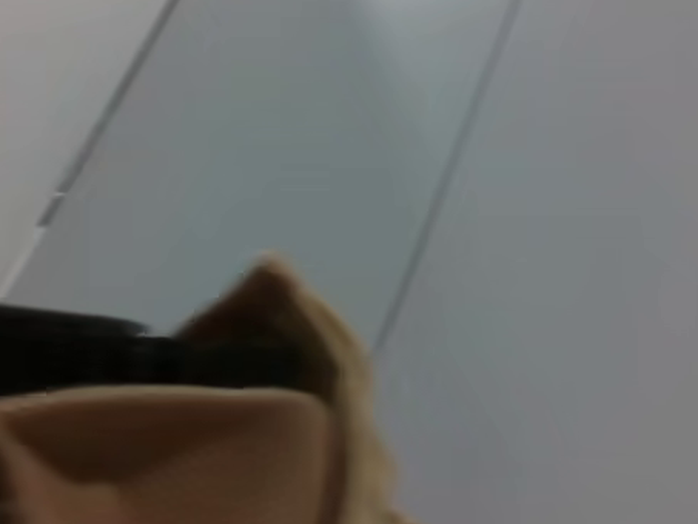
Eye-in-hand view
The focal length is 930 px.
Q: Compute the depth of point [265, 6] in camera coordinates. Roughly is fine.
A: Around 898 mm
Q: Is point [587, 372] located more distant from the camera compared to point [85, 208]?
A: Nope
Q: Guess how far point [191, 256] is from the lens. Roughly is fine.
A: Around 767 mm
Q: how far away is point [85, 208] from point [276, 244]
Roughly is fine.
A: Around 244 mm
